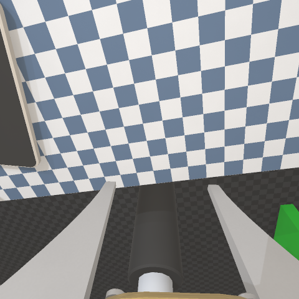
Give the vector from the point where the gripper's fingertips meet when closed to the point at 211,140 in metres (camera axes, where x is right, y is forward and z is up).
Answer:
(0.056, 0.079, 0.032)

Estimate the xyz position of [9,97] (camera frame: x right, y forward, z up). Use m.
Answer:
(-0.131, 0.180, 0.048)

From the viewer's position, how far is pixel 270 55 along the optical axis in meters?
0.16

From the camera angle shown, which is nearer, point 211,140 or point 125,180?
point 211,140

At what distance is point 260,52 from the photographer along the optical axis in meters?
0.16

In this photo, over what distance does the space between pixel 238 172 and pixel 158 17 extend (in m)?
0.17

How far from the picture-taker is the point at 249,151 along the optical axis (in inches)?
8.18

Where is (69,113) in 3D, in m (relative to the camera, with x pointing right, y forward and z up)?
(-0.080, 0.194, 0.036)

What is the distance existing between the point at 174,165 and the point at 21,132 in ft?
0.54

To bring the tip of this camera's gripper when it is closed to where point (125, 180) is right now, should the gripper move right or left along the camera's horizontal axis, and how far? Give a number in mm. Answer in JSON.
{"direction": "left", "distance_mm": 37}

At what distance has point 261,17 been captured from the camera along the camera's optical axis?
0.488ft

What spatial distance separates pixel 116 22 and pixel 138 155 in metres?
0.12

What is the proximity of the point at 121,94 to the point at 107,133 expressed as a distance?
0.04 metres

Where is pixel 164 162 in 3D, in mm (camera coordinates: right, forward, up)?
(17, 219, -14)

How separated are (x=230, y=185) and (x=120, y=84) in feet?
3.90

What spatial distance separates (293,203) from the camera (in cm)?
125.9

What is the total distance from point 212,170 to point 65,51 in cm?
18.7

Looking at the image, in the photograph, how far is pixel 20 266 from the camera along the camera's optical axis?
5.923 ft

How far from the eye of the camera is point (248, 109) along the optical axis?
0.18m

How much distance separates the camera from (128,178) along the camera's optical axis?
9.21 inches

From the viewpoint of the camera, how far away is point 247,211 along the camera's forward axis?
4.310ft
